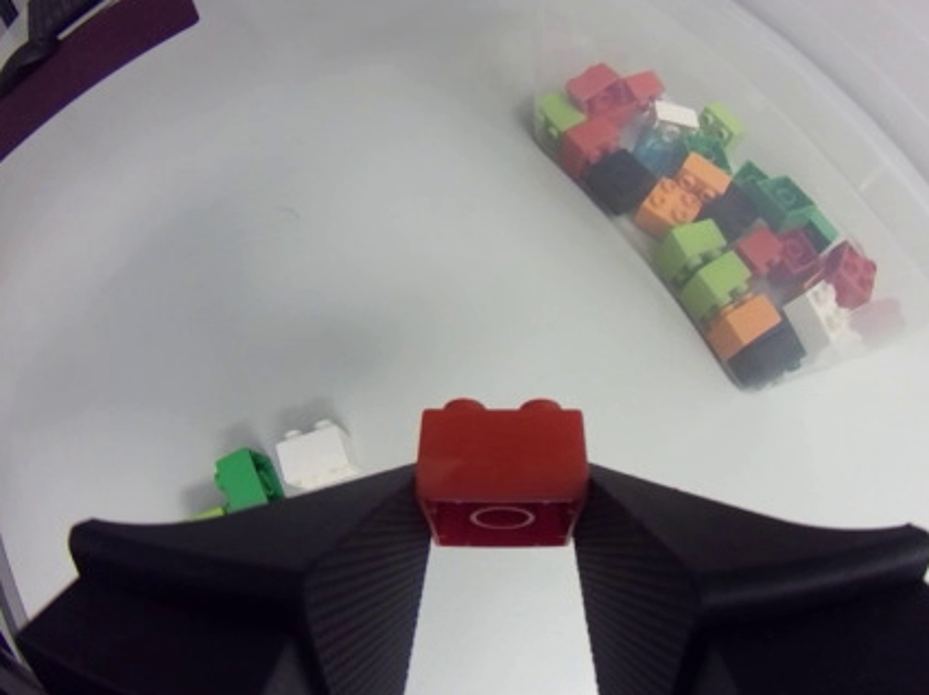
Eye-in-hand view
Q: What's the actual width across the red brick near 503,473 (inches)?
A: 1.2
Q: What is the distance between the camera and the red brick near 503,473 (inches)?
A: 3.5
